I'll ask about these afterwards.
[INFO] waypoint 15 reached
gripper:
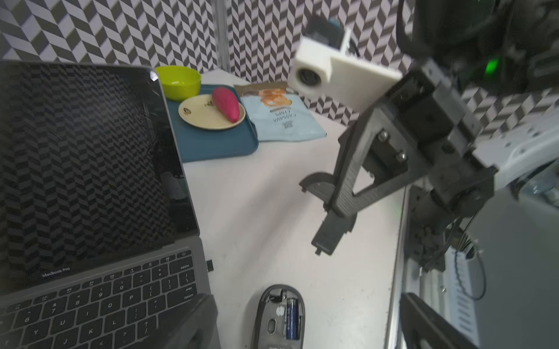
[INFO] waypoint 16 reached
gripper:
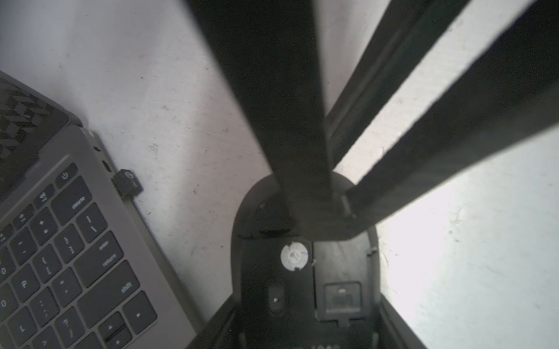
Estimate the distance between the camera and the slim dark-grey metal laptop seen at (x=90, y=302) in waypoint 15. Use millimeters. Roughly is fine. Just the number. 218
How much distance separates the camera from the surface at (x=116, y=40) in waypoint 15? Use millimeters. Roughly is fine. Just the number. 461
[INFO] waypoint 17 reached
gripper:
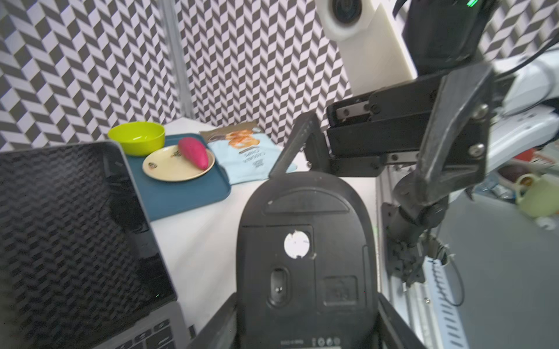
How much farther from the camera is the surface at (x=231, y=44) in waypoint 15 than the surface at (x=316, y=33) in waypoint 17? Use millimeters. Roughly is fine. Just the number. 179
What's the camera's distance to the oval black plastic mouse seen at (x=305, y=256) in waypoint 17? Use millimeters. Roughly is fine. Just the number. 84
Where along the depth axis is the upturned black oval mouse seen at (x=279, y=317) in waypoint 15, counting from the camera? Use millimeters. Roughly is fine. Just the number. 239
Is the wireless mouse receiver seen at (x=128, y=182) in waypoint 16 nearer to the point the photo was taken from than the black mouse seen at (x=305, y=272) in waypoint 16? no
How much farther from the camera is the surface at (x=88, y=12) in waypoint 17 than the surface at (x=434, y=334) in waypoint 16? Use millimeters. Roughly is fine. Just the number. 337
